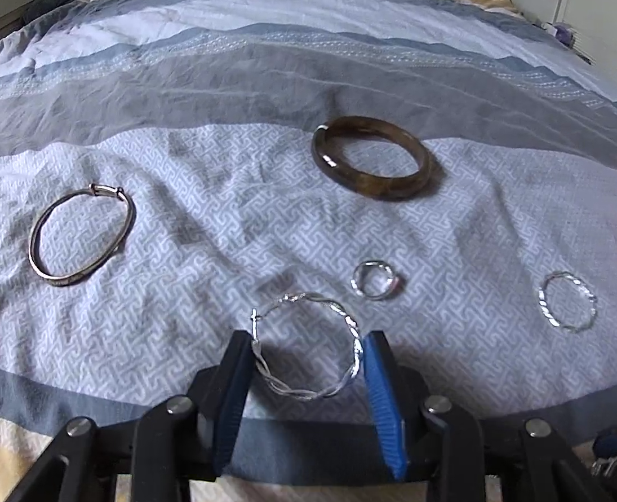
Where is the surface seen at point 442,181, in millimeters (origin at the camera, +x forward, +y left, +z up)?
(195, -81, 42)

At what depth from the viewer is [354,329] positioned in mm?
134

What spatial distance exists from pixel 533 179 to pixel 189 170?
0.226m

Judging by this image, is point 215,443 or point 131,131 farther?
point 131,131

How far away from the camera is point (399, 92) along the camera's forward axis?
26.2 cm

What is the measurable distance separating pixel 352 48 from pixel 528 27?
0.832 m

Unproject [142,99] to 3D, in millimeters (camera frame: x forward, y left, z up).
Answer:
(245, 139, 126)

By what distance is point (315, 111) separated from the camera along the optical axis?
0.229 meters

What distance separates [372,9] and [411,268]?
55.9cm

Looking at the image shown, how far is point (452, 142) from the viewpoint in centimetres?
21.8

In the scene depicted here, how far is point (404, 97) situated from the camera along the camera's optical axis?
0.256m

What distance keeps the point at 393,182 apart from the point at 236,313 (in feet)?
0.358

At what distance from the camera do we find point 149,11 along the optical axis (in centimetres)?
51.9

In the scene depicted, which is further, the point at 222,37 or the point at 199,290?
the point at 222,37

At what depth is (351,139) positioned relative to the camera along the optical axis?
212mm

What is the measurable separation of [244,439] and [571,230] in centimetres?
21.5

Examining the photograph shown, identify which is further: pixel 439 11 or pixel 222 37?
pixel 439 11

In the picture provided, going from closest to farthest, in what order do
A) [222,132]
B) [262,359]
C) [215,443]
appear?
[215,443]
[262,359]
[222,132]

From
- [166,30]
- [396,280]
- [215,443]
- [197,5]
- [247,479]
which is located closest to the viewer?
[215,443]

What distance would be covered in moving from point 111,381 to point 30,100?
380mm

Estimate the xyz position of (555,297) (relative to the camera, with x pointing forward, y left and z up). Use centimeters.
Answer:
(14.6, -12.8, -2.4)

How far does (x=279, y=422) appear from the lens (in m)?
0.108

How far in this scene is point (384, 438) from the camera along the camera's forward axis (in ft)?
0.260
